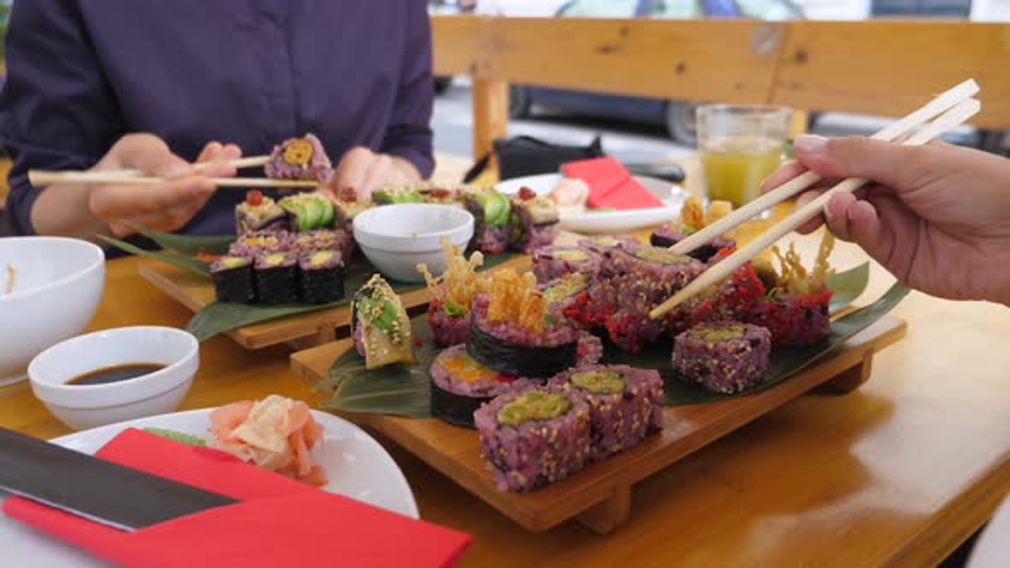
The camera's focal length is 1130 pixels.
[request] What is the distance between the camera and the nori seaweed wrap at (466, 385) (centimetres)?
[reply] 56.9 cm
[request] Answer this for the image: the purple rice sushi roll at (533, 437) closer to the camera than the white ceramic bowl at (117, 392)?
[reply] Yes
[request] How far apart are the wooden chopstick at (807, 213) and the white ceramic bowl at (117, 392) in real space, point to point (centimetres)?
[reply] 38.5 cm
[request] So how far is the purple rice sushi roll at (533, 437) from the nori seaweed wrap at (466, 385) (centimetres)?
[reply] 7.2 cm
